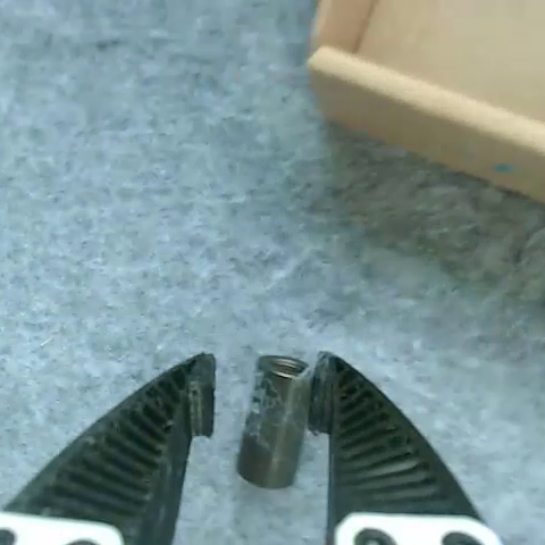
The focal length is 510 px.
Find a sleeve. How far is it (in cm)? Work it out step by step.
Pixel: (273, 436)
Edge pixels: (263, 487), (290, 357)
Size in the image = sqrt((290 - 263)^2 + (487 - 357)^2) = 133 px
Physical size: about 3.7 cm
Depth = focal length * physical size / size in the image = 510 * 3.7 / 133 = 14.2 cm
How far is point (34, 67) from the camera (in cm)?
16.5
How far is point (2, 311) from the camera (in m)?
0.17
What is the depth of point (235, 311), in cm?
15.7
